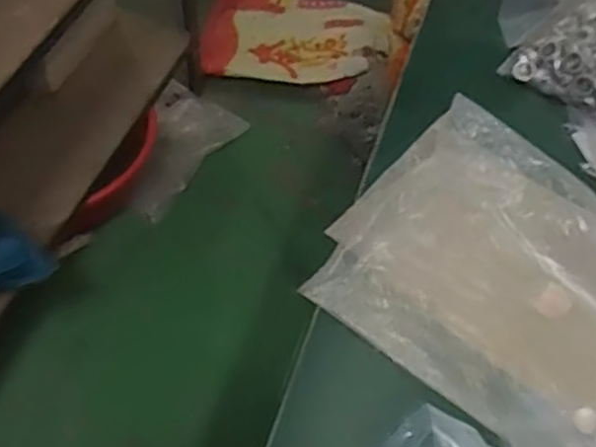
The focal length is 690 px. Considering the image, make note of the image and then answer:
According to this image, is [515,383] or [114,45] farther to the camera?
[114,45]

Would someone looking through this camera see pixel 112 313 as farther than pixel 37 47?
Yes

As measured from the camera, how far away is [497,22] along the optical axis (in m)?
0.91

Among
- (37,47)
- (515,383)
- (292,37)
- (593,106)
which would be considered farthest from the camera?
(292,37)

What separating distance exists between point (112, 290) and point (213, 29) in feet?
2.54

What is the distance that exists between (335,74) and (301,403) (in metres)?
1.21

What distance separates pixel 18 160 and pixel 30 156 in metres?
0.02

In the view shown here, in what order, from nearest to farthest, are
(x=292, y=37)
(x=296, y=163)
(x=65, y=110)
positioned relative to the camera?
(x=65, y=110) → (x=296, y=163) → (x=292, y=37)

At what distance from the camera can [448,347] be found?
2.191 ft

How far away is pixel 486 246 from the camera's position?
0.73 metres

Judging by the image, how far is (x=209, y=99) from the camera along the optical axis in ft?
5.66

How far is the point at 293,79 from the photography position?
1728 mm

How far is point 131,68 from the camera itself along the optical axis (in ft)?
4.56

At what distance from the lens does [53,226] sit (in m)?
1.33

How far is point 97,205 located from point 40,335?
275 millimetres

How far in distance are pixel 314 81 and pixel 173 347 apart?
0.75 meters

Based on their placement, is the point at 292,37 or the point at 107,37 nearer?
the point at 107,37

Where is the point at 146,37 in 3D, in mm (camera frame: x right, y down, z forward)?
(-314, -384, 1419)

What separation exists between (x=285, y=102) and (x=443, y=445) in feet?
4.23

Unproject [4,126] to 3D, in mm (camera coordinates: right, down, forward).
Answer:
(-567, -187, 1317)

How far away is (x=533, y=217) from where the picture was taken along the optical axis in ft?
2.38

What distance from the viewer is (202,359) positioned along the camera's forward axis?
1366mm

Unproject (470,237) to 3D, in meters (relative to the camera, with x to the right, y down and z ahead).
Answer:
(0.181, 0.014, 0.730)
